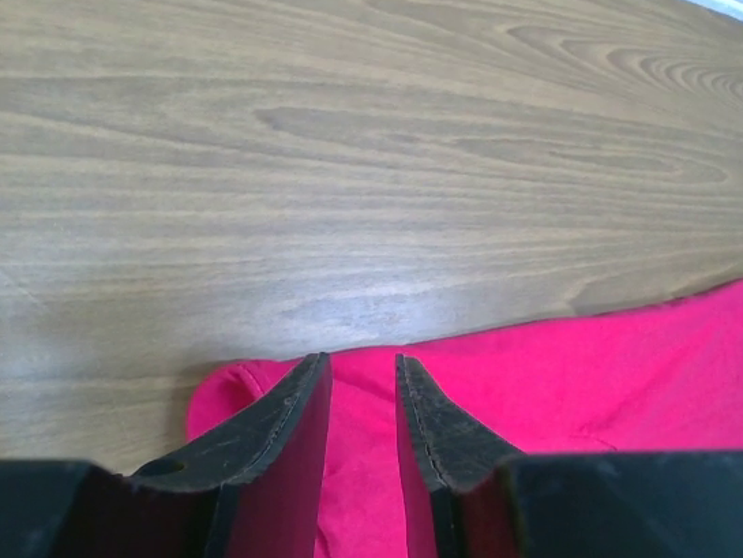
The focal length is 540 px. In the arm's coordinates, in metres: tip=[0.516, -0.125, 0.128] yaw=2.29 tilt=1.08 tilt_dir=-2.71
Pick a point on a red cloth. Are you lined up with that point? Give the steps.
Red cloth: at (710, 370)
Spot straight below the gripper: (264, 366)
Gap right in the image ~ 0.345 m
Gap up in the image ~ -0.003 m
Image right, in the arm's axes = (cos(yaw), sin(yaw)) = (cos(2.29), sin(2.29)) = (-0.659, 0.752)
Image up, in the arm's axes = (-sin(yaw), cos(yaw)) = (-0.752, -0.659)
Move = gap right * image right + gap up * image up = 0.345 * (-0.659, 0.752) + (-0.003) * (-0.752, -0.659) = (-0.225, 0.261) m
Goal = tip + move = (0.516, -0.125) + (-0.225, 0.261) = (0.291, 0.136) m
Distance to move = sqrt((-0.225)**2 + 0.261**2) = 0.345 m
Lined up (within 0.02 m)? 0.345 >= 0.02, so no
